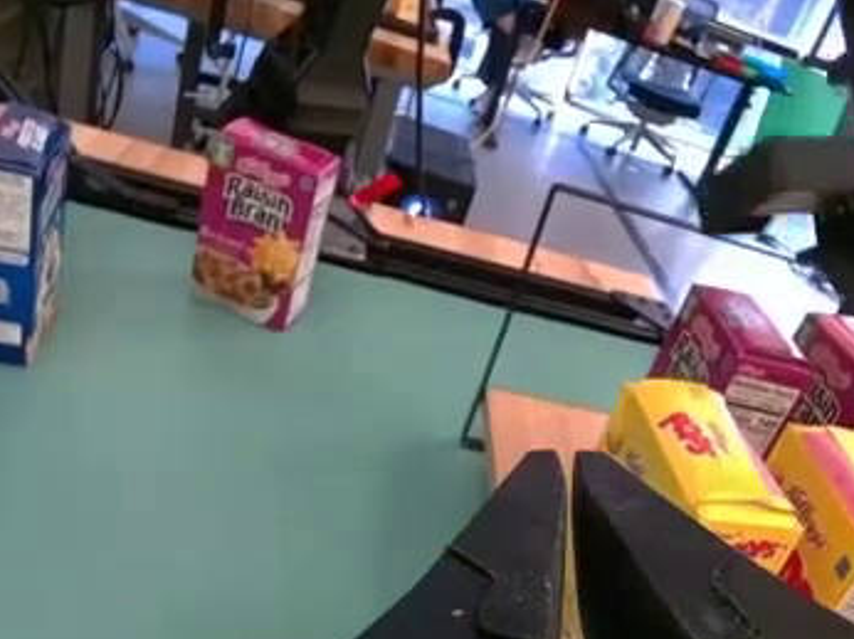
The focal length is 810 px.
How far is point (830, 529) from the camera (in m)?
0.279
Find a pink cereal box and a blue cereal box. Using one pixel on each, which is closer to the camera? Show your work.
Pink cereal box: pixel (272, 173), depth: about 50.5 cm
Blue cereal box: pixel (3, 176), depth: about 38.6 cm
Depths: 38.6 < 50.5
Closer: blue cereal box
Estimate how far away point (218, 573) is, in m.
0.369
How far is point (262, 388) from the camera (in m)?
0.498
